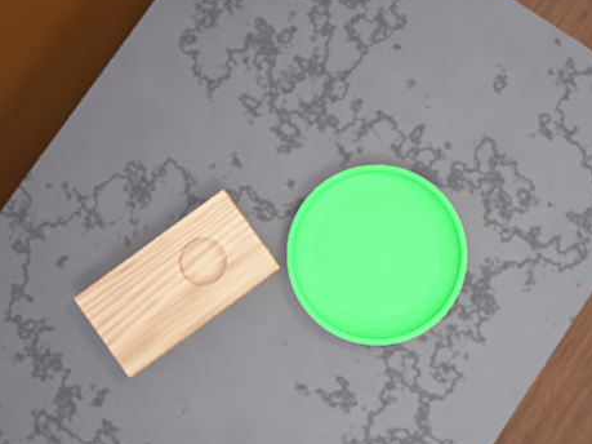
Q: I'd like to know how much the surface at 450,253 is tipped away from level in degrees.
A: 21
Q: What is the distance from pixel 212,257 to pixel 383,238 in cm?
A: 17
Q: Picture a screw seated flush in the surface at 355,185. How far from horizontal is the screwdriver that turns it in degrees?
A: 71
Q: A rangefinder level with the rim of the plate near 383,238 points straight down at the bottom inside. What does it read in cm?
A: 1
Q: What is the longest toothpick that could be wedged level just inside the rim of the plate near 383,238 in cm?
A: 16
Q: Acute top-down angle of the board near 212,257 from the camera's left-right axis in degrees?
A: 36
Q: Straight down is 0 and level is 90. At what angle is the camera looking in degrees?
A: 8
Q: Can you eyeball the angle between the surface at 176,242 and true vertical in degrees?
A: 89
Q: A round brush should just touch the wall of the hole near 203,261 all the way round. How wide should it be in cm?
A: 5
